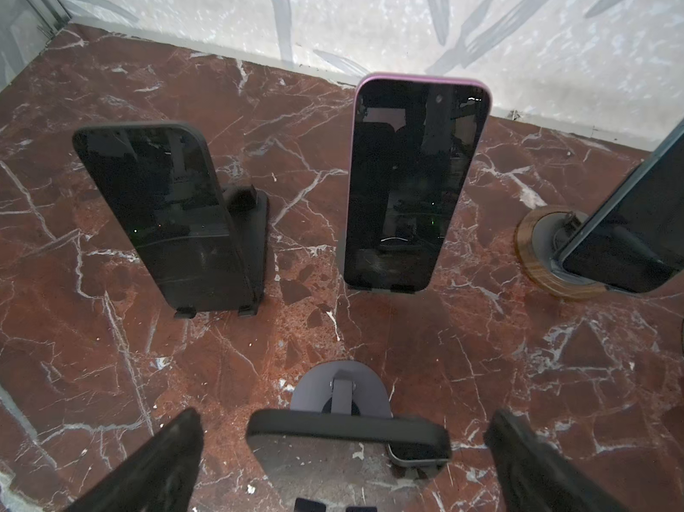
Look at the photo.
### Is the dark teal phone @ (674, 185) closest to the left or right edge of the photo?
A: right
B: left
A

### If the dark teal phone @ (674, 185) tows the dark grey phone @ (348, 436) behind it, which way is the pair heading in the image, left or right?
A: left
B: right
B

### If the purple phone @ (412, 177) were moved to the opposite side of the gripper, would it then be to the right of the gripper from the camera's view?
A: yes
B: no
B

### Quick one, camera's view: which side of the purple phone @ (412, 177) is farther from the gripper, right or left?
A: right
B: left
A

